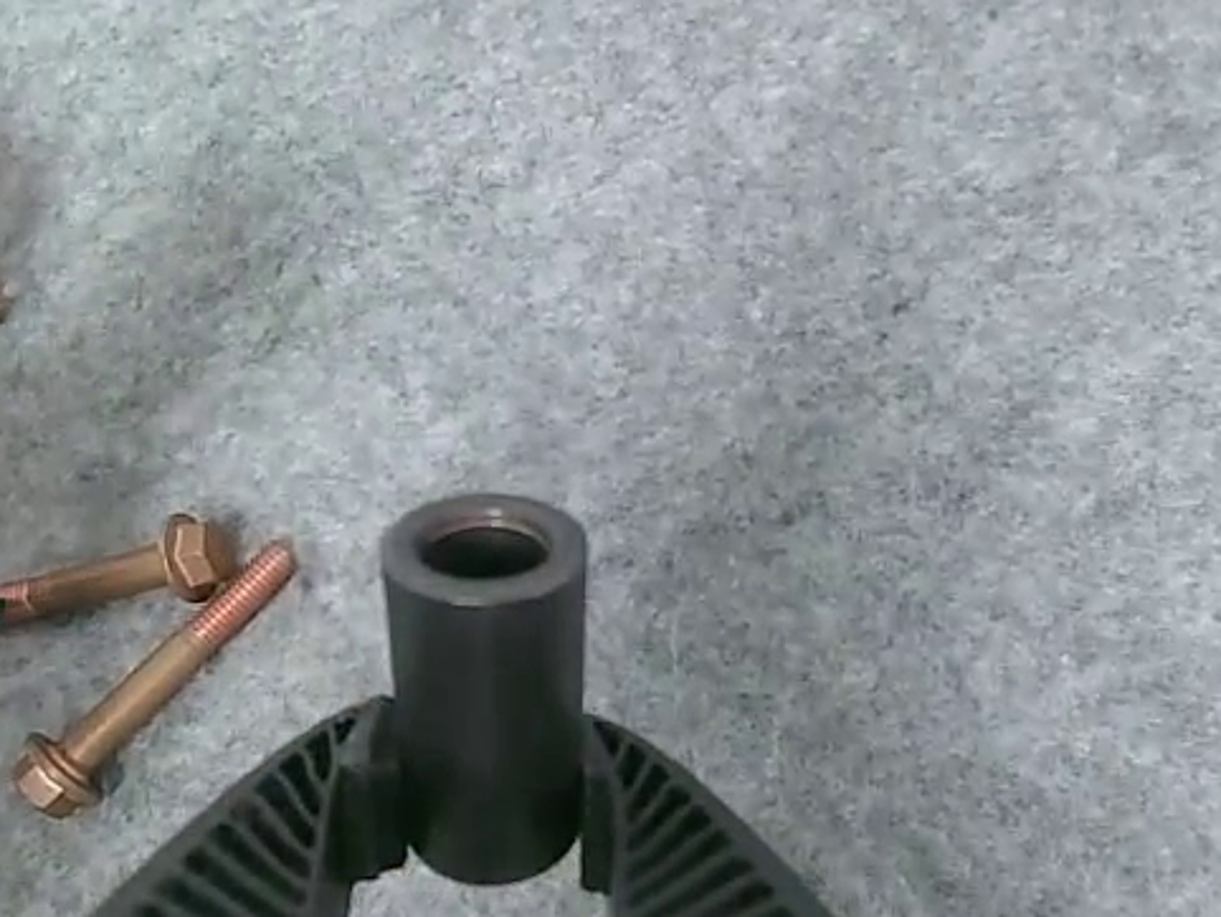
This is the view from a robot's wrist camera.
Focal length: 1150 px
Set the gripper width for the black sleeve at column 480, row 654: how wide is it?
1.9cm wide.
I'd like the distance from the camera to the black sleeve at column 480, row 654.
Around 10.9cm.
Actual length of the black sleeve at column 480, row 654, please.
close to 4.2cm
